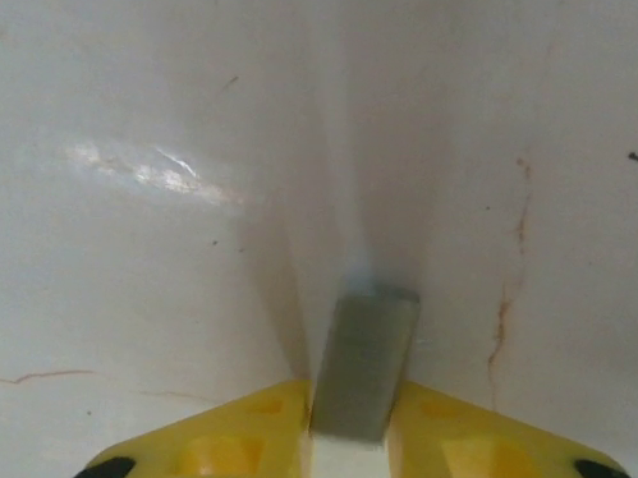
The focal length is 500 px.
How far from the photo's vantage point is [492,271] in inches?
3.04

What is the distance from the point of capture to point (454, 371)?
87 mm

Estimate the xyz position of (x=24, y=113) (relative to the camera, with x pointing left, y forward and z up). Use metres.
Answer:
(0.043, 0.075, 0.019)

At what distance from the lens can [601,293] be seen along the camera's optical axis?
0.077 metres

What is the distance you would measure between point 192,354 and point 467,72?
0.220 ft

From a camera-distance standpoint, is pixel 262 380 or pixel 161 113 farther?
pixel 262 380

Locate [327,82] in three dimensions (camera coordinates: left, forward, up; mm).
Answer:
(-1, 67, 21)

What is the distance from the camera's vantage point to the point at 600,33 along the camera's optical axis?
0.060 metres

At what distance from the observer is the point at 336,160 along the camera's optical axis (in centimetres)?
7.2

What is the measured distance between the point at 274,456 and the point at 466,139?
0.049 meters

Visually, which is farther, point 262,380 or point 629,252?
point 262,380

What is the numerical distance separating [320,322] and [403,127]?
36mm

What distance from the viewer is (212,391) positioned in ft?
0.318

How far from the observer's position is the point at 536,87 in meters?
0.064

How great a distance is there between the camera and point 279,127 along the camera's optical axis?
7.1 centimetres

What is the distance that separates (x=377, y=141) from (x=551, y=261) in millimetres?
33

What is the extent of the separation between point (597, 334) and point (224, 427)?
0.061 meters

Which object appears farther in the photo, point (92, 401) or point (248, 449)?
point (92, 401)

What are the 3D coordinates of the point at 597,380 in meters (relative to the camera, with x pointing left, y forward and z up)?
(-0.048, 0.084, -0.024)

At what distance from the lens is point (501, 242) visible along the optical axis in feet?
0.245
